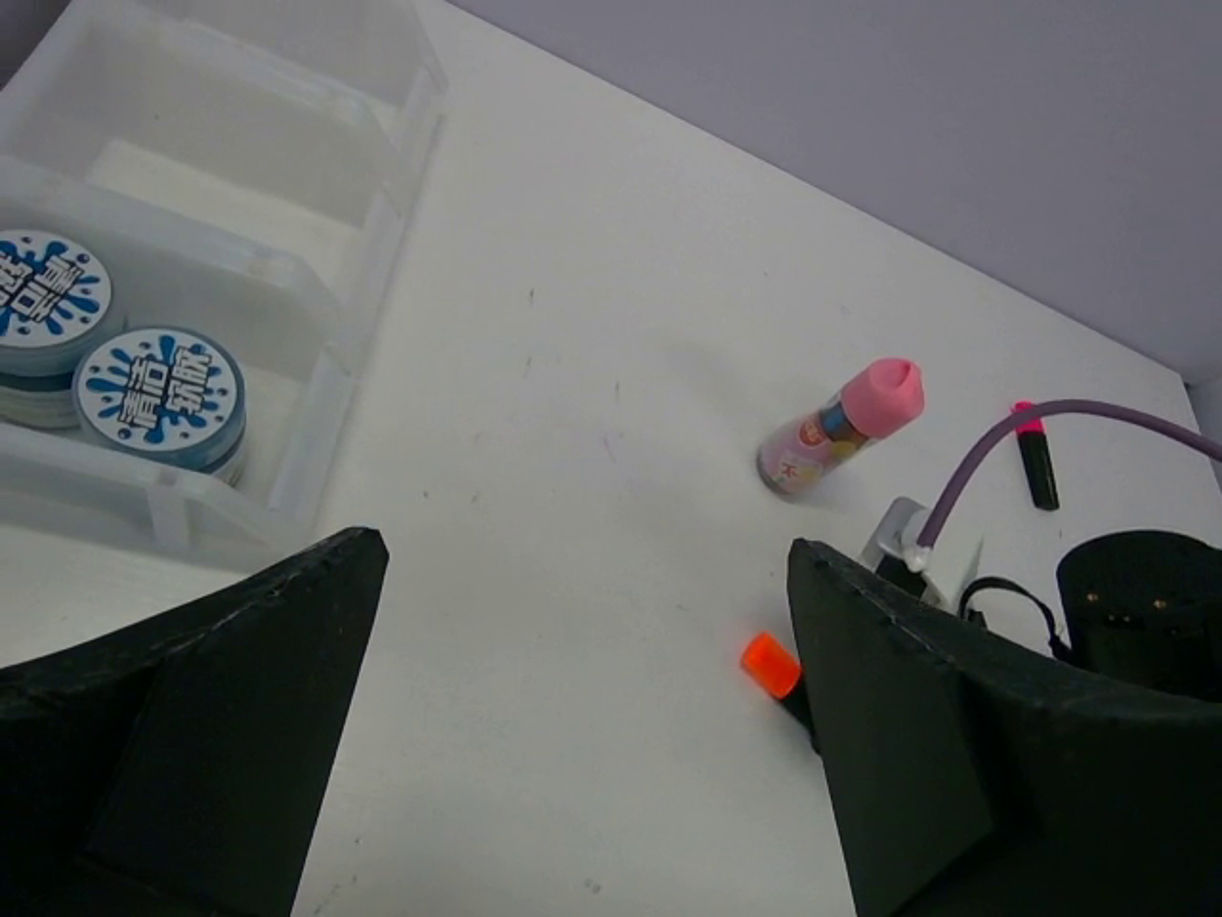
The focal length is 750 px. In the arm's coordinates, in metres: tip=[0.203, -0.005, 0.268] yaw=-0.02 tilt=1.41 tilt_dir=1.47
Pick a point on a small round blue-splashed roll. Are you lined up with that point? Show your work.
Small round blue-splashed roll: at (159, 392)
Going straight down, the gripper lands at: (364, 739)
Error right in the image ≈ -0.116 m
Error up in the image ≈ 0.119 m
Image right, in the arm's axes = (cos(yaw), sin(yaw)) = (cos(-0.02), sin(-0.02)) = (1.000, -0.020)
Image up, in the arm's axes = (-sin(yaw), cos(yaw)) = (0.020, 1.000)
Move = error right * image right + error up * image up = -0.116 * (1.000, -0.020) + 0.119 * (0.020, 1.000) = (-0.114, 0.121) m
Goal = tip + move = (0.203, -0.005) + (-0.114, 0.121) = (0.089, 0.116) m
Distance to move = sqrt((-0.114)^2 + 0.121^2) = 0.166 m
Lined up (within 0.02 m)? 0.166 >= 0.02, so no
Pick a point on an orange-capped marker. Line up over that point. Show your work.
Orange-capped marker: at (770, 663)
Going straight down, the gripper lands at: (364, 739)
Error right in the image ≈ 0.230 m
Error up in the image ≈ 0.060 m
Image right, in the arm's axes = (cos(yaw), sin(yaw)) = (cos(-0.02), sin(-0.02)) = (1.000, -0.020)
Image up, in the arm's axes = (-sin(yaw), cos(yaw)) = (0.020, 1.000)
Move = error right * image right + error up * image up = 0.230 * (1.000, -0.020) + 0.060 * (0.020, 1.000) = (0.231, 0.055) m
Goal = tip + move = (0.203, -0.005) + (0.231, 0.055) = (0.434, 0.050) m
Distance to move = sqrt(0.231^2 + 0.055^2) = 0.237 m
Already lined up (within 0.02 m)? 0.237 >= 0.02, so no
